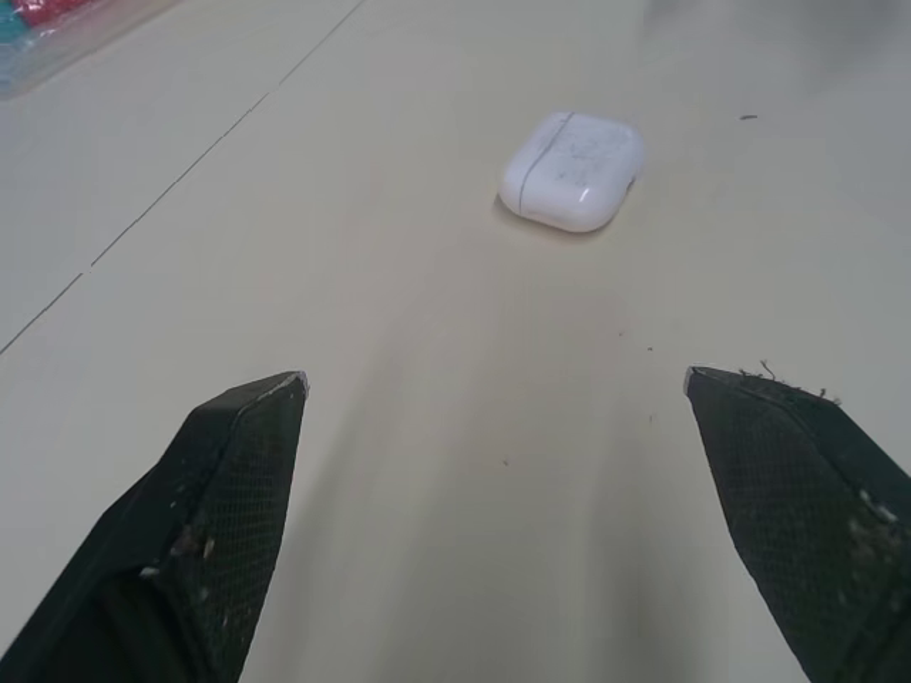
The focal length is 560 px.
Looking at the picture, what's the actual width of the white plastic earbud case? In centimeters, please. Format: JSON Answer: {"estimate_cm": 4.3}
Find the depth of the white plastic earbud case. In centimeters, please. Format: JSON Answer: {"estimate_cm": 19.9}
